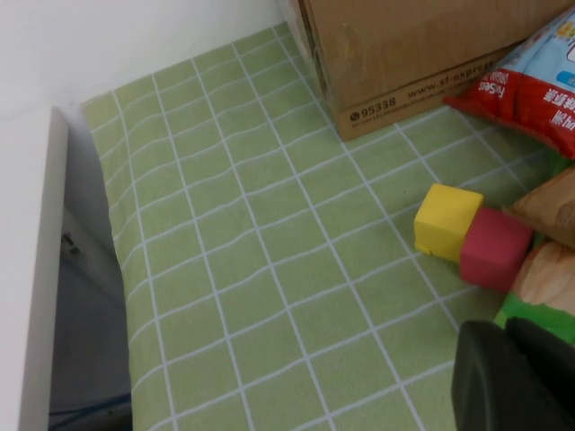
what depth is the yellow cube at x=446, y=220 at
36.1 centimetres.
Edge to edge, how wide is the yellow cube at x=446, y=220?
3.5 centimetres.
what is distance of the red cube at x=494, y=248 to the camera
33.8 centimetres.
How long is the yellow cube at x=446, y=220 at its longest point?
5.0 centimetres.
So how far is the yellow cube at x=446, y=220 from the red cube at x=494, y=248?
3.6 centimetres.
